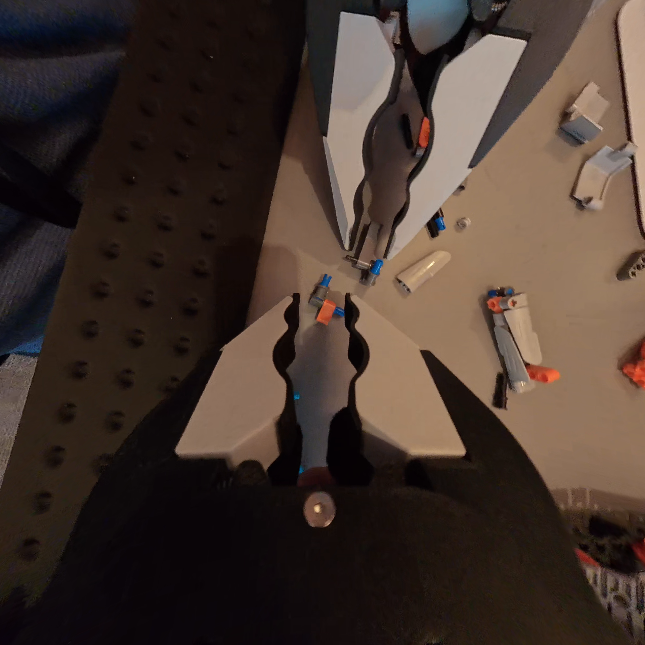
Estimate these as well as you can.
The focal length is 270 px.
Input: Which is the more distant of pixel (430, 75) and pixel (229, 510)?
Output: pixel (430, 75)
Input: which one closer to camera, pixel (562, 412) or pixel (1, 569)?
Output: pixel (1, 569)
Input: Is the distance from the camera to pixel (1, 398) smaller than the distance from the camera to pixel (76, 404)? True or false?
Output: False
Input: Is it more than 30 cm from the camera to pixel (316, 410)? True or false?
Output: False
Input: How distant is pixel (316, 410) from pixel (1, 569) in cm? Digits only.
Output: 16.5
